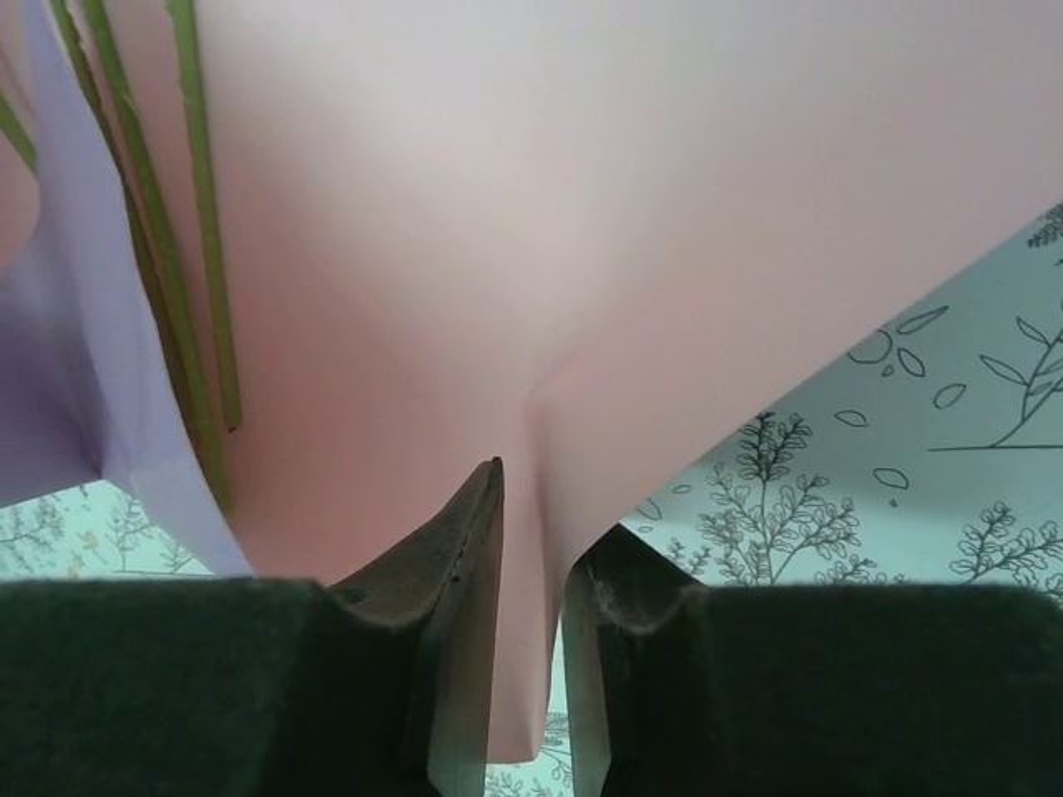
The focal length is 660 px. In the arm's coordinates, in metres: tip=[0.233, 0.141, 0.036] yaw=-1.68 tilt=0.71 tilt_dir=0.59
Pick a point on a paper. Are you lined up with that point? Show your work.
Paper: pixel (555, 236)
Spot straight below the gripper: (568, 447)
Error right in the picture ~ -0.008 m
Error up in the picture ~ 0.051 m
Picture right, in the arm's axes = (cos(yaw), sin(yaw)) = (cos(-1.68), sin(-1.68)) = (-0.109, -0.994)
Picture up, in the arm's axes = (-sin(yaw), cos(yaw)) = (0.994, -0.109)
Move = error right * picture right + error up * picture up = -0.008 * (-0.109, -0.994) + 0.051 * (0.994, -0.109) = (0.052, 0.002) m
Goal = tip + move = (0.233, 0.141) + (0.052, 0.002) = (0.285, 0.143) m
Distance to move = sqrt(0.052**2 + 0.002**2) = 0.052 m
Lined up (within 0.02 m)? 0.052 >= 0.02, so no
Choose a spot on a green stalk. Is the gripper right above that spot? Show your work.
Green stalk: pixel (205, 181)
Spot straight below the gripper: (568, 447)
Error right in the picture ~ -0.130 m
Error up in the picture ~ 0.062 m
Picture right, in the arm's axes = (cos(yaw), sin(yaw)) = (cos(-1.68), sin(-1.68)) = (-0.109, -0.994)
Picture up, in the arm's axes = (-sin(yaw), cos(yaw)) = (0.994, -0.109)
Move = error right * picture right + error up * picture up = -0.130 * (-0.109, -0.994) + 0.062 * (0.994, -0.109) = (0.076, 0.122) m
Goal = tip + move = (0.233, 0.141) + (0.076, 0.122) = (0.309, 0.263) m
Distance to move = sqrt(0.076**2 + 0.122**2) = 0.144 m
Lined up (within 0.02 m)? 0.144 >= 0.02, so no
